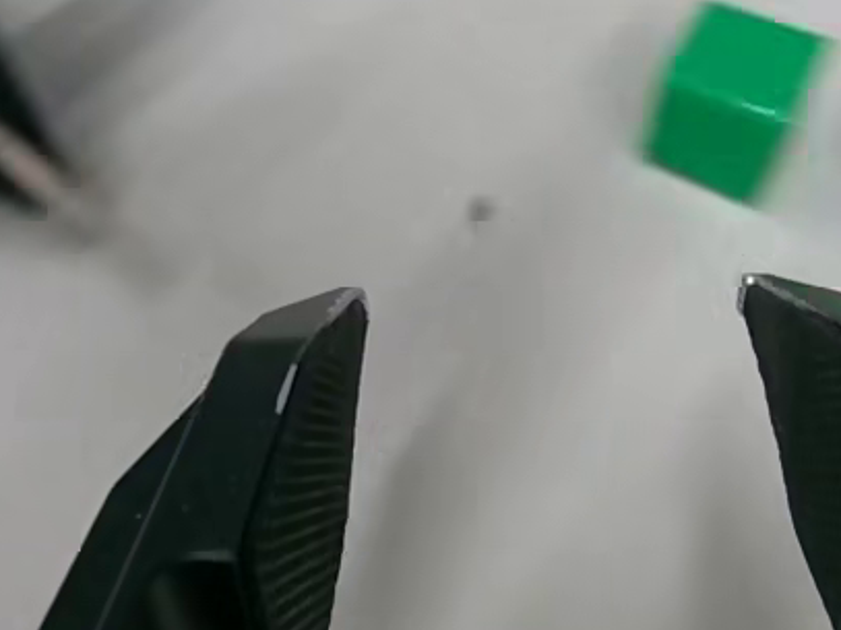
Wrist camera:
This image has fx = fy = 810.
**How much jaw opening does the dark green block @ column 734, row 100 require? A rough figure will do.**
3 cm

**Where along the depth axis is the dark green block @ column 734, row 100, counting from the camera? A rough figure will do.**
16 cm

